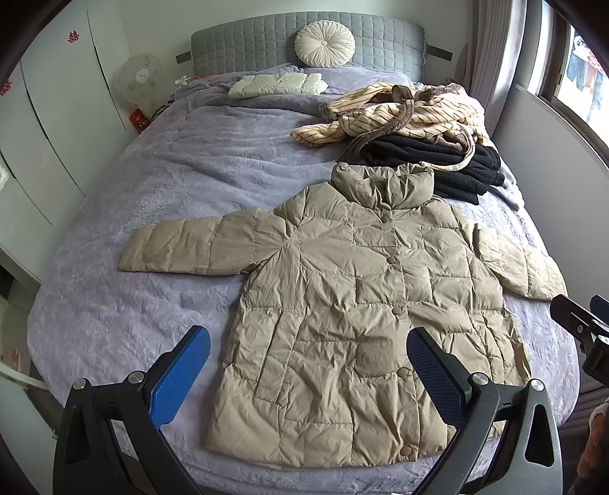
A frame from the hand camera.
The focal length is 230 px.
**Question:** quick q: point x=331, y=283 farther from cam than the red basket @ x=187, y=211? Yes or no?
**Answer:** not in the image

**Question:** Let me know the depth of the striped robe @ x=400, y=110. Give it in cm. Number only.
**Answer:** 53.8

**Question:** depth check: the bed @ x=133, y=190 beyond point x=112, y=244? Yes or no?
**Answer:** yes

